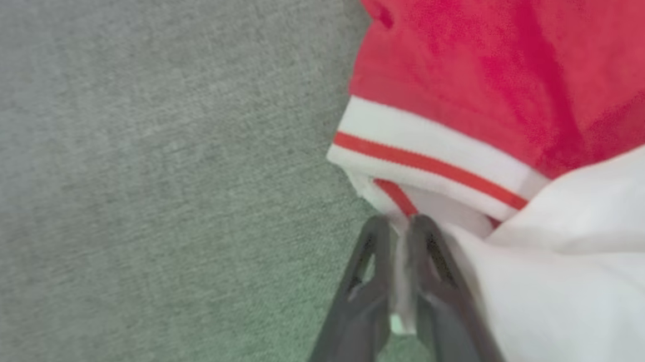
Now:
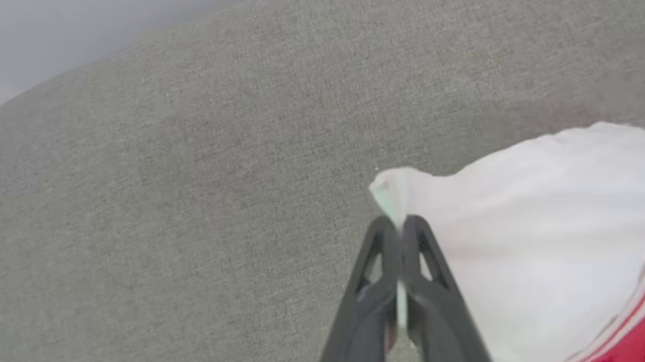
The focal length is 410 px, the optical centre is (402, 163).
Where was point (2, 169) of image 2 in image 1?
out of view
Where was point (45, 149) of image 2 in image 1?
out of view
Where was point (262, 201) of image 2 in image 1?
[141, 3]
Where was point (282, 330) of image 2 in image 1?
[171, 217]
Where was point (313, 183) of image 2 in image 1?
out of view
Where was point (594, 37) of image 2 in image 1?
out of view
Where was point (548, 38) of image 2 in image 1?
out of view
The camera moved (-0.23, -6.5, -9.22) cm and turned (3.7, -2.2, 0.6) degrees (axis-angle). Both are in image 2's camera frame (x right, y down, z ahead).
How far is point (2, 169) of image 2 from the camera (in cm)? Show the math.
In image 1: out of view, so can't triangulate
Estimated depth: about 25.1 cm
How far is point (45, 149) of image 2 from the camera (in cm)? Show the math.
In image 1: out of view, so can't triangulate
Estimated depth: about 24.9 cm
